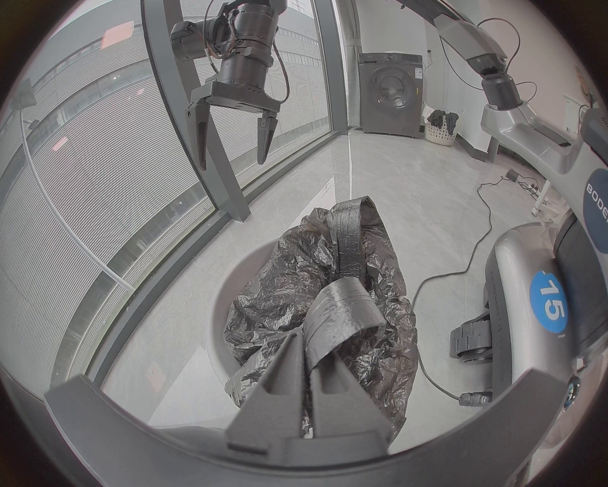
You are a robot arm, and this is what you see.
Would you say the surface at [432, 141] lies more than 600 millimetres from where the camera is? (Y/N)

Y.

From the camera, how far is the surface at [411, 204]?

619 millimetres.

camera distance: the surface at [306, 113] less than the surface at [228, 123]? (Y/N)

N.

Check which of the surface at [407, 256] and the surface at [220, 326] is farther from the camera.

The surface at [407, 256].

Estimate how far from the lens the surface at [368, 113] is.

1321 millimetres.

